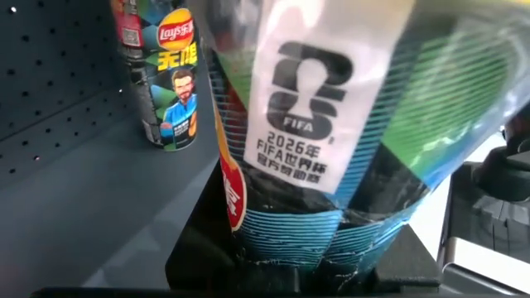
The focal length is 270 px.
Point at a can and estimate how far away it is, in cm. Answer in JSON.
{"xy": [157, 34], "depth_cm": 25.8}
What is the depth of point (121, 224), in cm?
28.4
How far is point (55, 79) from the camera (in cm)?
28.7
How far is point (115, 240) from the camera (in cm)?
27.1
